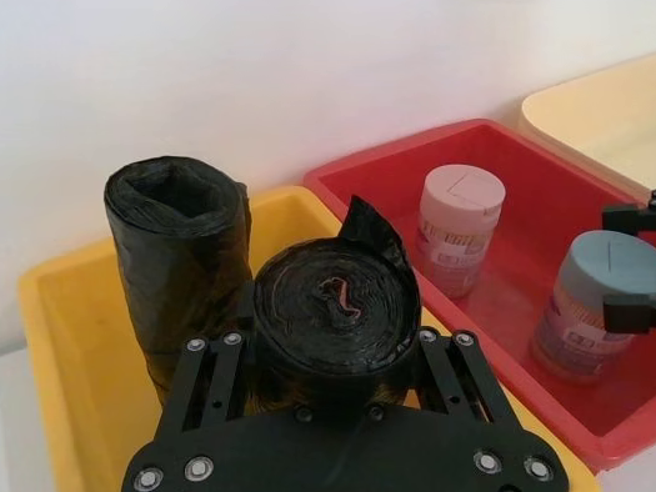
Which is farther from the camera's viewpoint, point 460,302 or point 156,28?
point 460,302

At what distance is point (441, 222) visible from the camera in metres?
0.303

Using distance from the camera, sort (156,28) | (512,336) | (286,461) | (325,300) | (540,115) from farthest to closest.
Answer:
(540,115), (512,336), (156,28), (325,300), (286,461)

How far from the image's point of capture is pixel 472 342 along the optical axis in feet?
0.489

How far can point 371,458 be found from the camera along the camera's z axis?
10.4 centimetres

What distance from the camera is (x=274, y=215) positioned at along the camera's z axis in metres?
0.317

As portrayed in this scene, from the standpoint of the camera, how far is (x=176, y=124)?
0.953 ft

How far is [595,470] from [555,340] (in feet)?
0.315

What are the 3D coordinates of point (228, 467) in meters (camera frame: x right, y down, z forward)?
(-0.021, 0.046, 0.102)

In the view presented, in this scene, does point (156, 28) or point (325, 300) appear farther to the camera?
point (156, 28)

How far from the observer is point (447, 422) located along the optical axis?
11.3cm

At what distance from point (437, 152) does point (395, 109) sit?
49 millimetres

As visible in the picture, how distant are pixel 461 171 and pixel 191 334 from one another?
20.9 centimetres

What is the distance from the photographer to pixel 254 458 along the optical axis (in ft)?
0.340

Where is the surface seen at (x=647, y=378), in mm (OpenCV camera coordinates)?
(190, 79, 294)

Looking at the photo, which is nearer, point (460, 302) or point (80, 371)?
point (80, 371)

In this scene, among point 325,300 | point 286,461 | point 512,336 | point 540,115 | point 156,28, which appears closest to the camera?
point 286,461

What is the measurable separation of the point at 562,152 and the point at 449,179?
0.111m

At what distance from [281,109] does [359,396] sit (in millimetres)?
244

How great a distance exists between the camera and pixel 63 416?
20.3 centimetres

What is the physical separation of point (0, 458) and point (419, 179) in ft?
1.064

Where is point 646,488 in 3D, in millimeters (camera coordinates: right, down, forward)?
(160, 122, 248)

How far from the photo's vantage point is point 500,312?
0.336m
